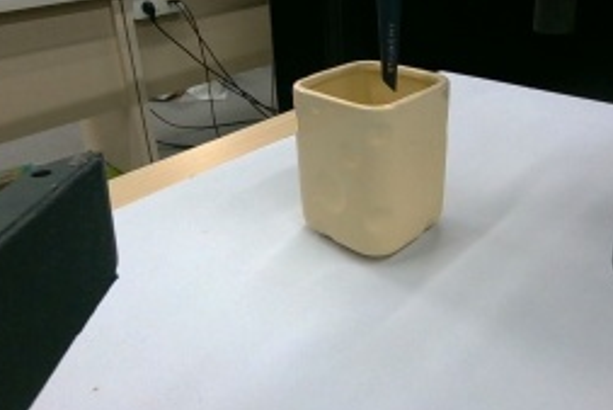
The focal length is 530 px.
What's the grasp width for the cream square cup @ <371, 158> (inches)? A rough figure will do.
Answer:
Approximately 4 inches
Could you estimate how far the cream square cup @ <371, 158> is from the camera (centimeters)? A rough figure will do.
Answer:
Approximately 31 centimeters
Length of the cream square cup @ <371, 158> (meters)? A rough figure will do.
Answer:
Approximately 0.14 meters
